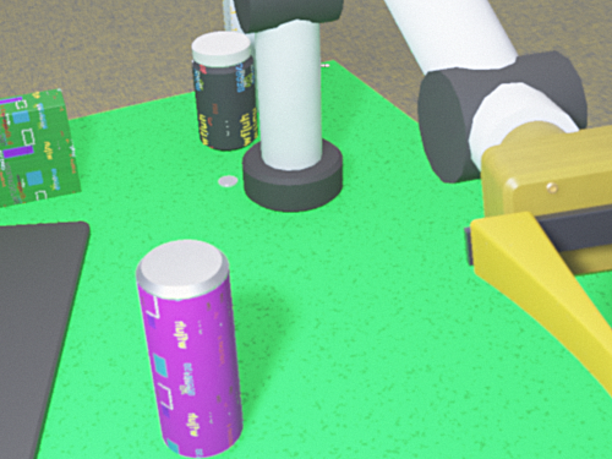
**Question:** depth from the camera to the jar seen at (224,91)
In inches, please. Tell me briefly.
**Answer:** That's 32.9in.

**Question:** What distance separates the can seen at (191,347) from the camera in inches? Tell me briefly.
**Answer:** Around 19.4in.

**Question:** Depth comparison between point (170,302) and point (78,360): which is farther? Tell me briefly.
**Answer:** That's point (78,360).

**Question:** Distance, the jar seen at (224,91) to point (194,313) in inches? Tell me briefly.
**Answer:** Straight line: 15.6in.

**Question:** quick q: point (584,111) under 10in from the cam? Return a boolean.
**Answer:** false

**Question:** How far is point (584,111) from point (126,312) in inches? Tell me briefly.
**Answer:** Close to 14.1in.

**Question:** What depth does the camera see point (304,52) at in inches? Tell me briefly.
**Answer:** Around 28.3in.

